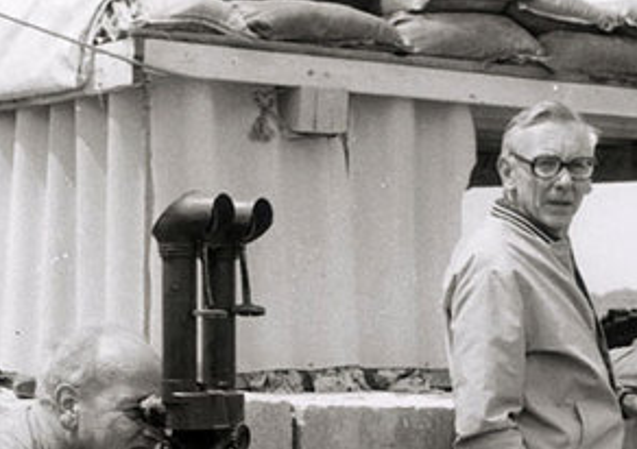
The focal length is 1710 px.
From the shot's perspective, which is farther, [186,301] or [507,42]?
[507,42]

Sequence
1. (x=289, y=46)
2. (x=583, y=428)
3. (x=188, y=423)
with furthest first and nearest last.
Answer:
(x=289, y=46)
(x=583, y=428)
(x=188, y=423)

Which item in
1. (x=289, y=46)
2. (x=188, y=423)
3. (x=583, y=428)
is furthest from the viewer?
(x=289, y=46)

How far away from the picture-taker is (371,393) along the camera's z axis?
547 cm

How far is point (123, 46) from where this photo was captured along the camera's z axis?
5.14 meters

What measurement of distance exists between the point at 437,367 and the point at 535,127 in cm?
177

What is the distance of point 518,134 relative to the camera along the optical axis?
4.41 meters

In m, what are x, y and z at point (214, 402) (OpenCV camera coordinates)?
(-0.19, 0.33, 3.12)

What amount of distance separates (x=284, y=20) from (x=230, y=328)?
2268 millimetres

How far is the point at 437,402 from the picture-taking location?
4.85 metres

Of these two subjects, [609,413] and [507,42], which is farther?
[507,42]

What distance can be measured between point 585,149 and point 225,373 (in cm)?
155

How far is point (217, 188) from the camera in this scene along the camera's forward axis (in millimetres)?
5419

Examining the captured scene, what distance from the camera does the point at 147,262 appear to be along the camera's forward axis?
534cm

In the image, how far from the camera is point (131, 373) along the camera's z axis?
3.22 meters

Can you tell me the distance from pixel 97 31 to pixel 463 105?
1439 mm

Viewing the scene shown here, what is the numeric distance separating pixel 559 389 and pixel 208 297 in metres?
1.28

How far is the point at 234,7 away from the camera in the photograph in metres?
5.33

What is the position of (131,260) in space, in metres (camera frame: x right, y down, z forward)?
(-0.58, 0.11, 5.36)

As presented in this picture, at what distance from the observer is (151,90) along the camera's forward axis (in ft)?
17.4

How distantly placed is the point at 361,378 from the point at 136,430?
8.40 ft

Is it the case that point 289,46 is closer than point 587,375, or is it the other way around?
point 587,375

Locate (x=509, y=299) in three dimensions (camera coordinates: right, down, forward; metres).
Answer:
(0.46, 0.18, 4.16)
